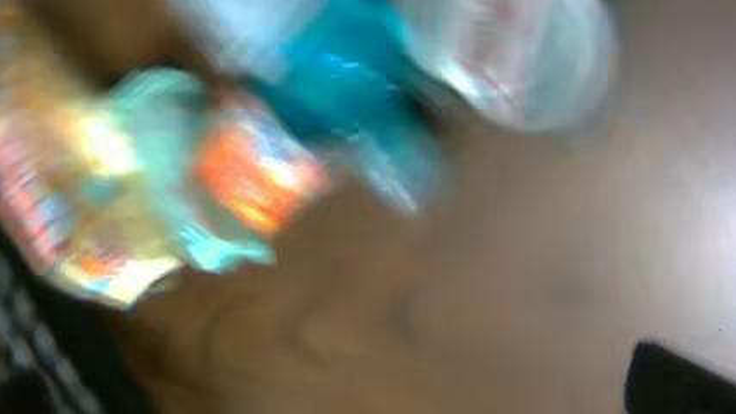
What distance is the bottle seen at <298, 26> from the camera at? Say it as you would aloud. nine inches
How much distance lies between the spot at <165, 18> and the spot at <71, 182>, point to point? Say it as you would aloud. five inches
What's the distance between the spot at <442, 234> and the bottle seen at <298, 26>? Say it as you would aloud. four inches
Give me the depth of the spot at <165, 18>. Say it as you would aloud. eleven inches
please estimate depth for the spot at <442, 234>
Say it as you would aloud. ten inches
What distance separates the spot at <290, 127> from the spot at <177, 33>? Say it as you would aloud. four inches
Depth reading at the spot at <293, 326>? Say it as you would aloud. fourteen inches
